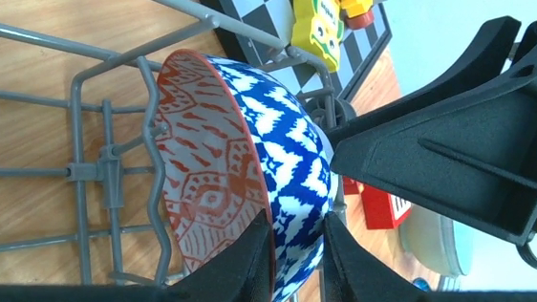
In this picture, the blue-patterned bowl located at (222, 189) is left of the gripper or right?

left

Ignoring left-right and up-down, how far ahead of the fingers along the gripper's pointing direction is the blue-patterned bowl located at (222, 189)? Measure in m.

0.029

